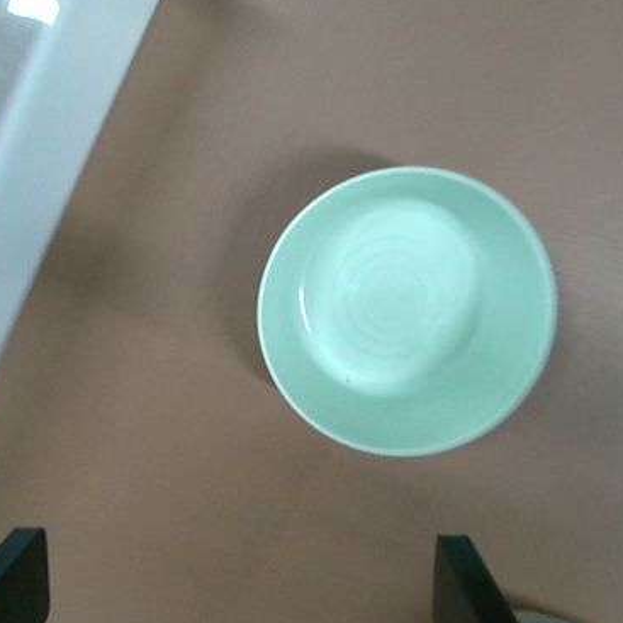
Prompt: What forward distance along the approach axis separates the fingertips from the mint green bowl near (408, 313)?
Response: ~15.2cm

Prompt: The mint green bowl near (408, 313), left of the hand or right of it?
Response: Right

